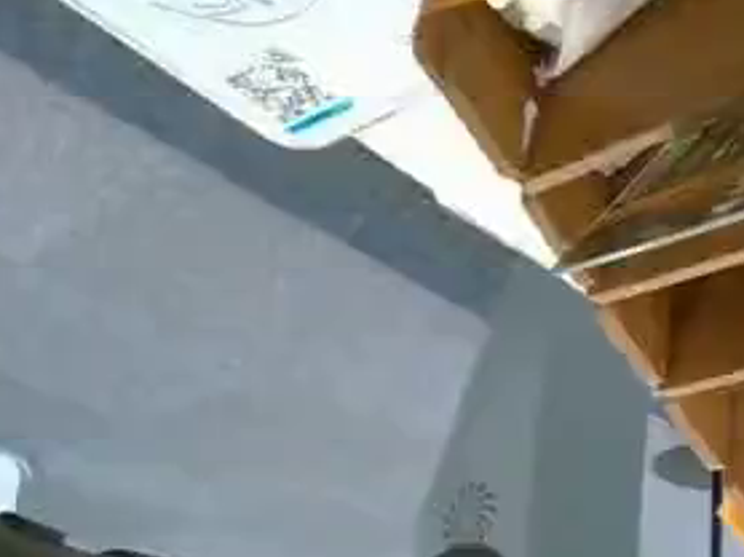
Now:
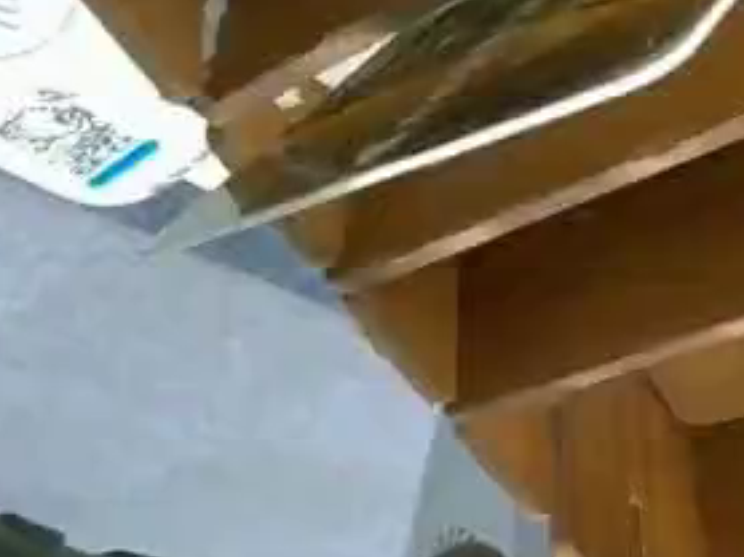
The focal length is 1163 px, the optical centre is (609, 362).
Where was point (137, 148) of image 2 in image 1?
[335, 105]
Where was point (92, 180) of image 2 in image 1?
[291, 127]
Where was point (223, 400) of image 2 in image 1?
[258, 338]
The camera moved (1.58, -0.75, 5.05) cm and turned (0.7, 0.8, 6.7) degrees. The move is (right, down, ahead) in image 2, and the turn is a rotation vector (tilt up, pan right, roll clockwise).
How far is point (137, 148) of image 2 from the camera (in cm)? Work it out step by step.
Match in image 1: (335, 105)
Lens distortion: small
Corrected for the turn = (335, 105) rotated by (-0.7, -0.8, -6.7) degrees = (291, 154)
Disparity in x = 291 - 137 = 154 px
Pixels from centre = 291 - 609 = -318 px
Depth = (focal length · move right - pixels from centre · move ahead) / disparity = (1163 · 1.58 - (-318) · 5.05) / 154 = (1837.54 - (-1605.9)) / 154 = 3443.44 / 154 = 22.4 cm
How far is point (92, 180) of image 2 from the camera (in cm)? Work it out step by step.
Match in image 1: (291, 127)
Lens distortion: small
Corrected for the turn = (291, 127) rotated by (-0.7, -0.8, -6.7) degrees = (250, 180)
Disparity in x = 250 - 92 = 158 px
Pixels from centre = 250 - 609 = -359 px
Depth = (focal length · move right - pixels from centre · move ahead) / disparity = (1163 · 1.58 - (-359) · 5.05) / 158 = (1837.54 - (-1812.95)) / 158 = 3650.49 / 158 = 23.1 cm
